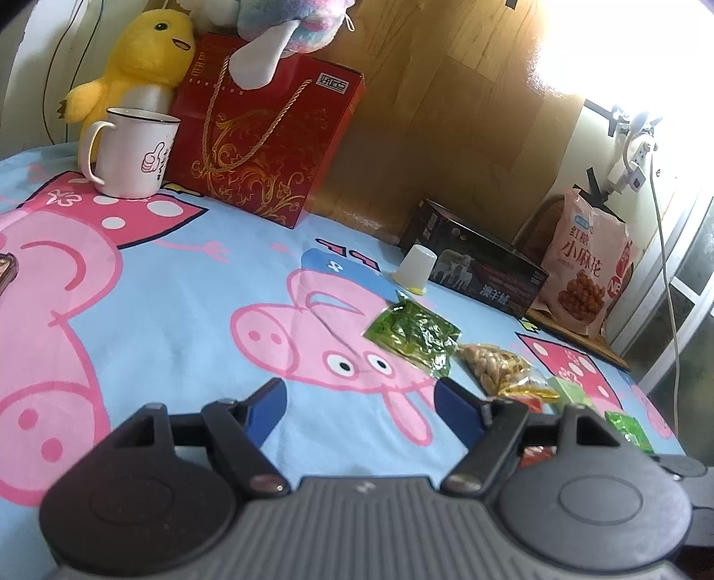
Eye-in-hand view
Report the depth value at the surface at (316, 269). Depth: 30.3 cm.
I want the one farther from the camera, the surface at (324, 31) or the surface at (359, 395). The more distant is the surface at (324, 31).
Please report the distance between the lens and the surface at (167, 435). Looks like 7.1 cm.
Say the depth of the surface at (479, 235). Looks like 40.8 cm.
